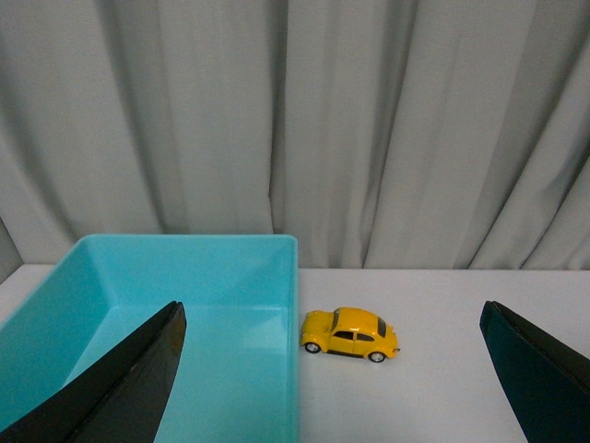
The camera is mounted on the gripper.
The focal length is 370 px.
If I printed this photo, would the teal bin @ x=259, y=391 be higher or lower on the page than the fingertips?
lower
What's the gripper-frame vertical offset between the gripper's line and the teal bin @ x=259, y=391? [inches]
down by 10.0
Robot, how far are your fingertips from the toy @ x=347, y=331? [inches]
11.9
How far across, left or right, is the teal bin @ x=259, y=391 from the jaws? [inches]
left by 1.7
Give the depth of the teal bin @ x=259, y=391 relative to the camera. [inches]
14.3
